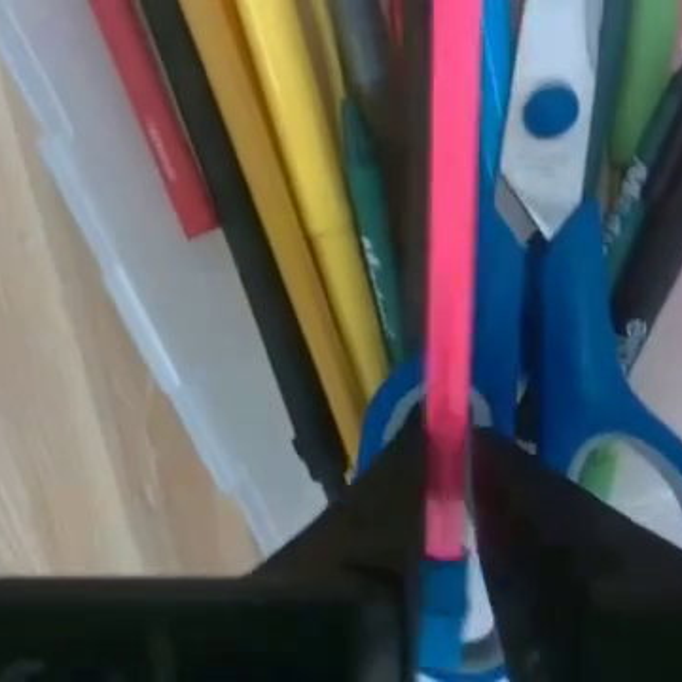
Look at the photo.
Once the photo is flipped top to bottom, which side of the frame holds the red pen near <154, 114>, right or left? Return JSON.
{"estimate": "left"}
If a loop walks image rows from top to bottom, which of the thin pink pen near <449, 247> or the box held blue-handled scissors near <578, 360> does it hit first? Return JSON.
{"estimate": "the thin pink pen"}
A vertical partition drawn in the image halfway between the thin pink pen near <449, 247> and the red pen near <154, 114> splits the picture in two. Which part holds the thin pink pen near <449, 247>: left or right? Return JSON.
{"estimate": "right"}
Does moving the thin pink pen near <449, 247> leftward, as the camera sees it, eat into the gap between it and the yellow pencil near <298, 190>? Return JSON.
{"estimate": "yes"}
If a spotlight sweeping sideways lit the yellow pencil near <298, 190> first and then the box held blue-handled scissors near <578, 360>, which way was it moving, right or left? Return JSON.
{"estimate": "right"}
